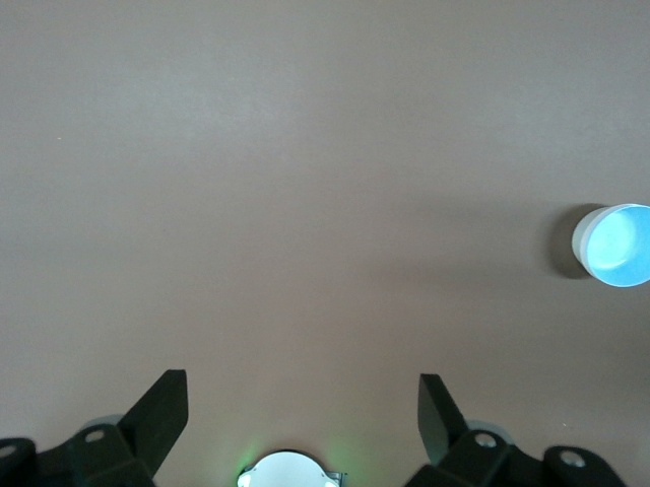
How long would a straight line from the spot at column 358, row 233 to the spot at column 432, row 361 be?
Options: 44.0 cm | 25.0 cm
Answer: 25.0 cm
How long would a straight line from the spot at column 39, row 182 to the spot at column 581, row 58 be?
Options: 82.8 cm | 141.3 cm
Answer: 82.8 cm
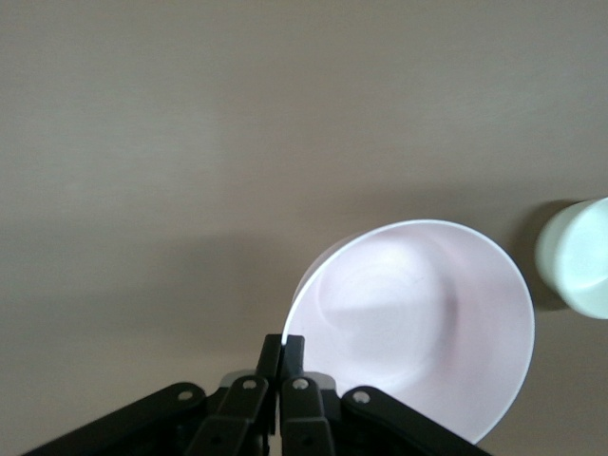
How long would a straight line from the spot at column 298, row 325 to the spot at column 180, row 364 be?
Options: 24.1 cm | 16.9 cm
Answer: 24.1 cm
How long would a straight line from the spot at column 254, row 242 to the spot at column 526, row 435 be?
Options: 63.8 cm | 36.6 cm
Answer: 36.6 cm
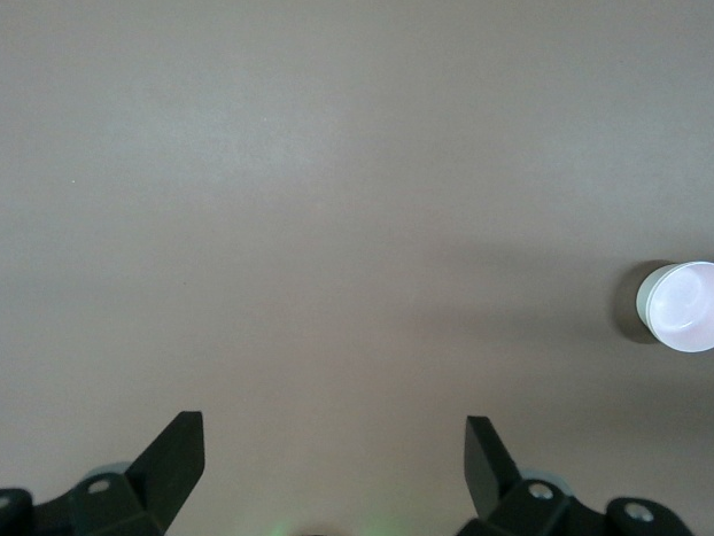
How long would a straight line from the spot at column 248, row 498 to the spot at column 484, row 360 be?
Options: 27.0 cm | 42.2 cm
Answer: 42.2 cm
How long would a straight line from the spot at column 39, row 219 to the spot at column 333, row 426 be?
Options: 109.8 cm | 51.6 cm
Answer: 51.6 cm
